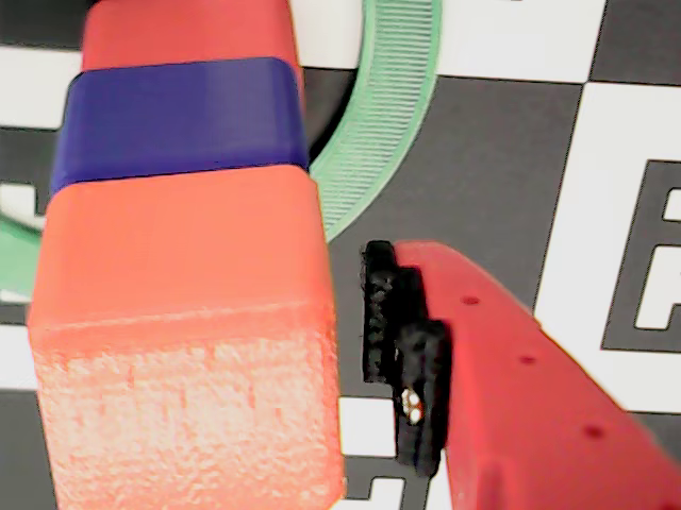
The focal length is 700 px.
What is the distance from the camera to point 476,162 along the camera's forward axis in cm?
14.8

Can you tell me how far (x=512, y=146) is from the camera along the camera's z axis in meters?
0.147

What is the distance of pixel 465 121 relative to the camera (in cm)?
14.5

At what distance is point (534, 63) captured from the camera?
14.1 centimetres

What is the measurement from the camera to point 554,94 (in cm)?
14.3

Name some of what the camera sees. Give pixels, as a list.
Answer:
- green circle (383, 117)
- blue cube (181, 121)
- red cube (185, 32)
